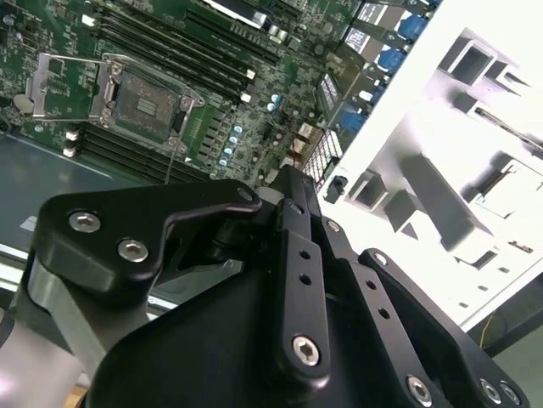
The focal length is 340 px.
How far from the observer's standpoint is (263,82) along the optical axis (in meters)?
0.32

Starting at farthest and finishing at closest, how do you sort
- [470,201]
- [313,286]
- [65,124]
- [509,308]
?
1. [509,308]
2. [470,201]
3. [65,124]
4. [313,286]

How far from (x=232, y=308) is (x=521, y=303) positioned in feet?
6.72

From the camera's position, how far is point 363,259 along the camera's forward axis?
0.12 metres

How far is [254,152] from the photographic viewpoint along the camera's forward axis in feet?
1.18

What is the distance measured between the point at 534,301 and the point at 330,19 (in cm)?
193.0

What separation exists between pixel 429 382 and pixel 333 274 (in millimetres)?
41

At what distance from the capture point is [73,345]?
6.8 centimetres

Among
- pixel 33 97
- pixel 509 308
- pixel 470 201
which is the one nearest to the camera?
pixel 33 97

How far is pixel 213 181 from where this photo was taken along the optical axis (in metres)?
0.11

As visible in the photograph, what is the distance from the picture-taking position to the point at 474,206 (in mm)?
385

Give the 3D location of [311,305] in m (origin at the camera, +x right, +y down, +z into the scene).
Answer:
(0.009, 0.023, 0.075)

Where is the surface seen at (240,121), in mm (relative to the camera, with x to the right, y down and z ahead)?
(-30, -82, 343)

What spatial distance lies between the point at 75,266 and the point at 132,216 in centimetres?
1.7

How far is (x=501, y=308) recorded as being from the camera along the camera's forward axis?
1658 mm

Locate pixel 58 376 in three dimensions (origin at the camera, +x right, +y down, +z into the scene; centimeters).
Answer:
(-24.8, 20.5, 39.0)

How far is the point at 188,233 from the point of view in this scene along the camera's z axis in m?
0.09

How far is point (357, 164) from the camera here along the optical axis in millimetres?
199

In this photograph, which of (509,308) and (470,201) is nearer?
(470,201)

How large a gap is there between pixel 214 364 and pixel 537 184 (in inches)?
17.15

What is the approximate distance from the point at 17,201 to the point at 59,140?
9.7cm

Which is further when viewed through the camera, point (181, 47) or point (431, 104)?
point (431, 104)
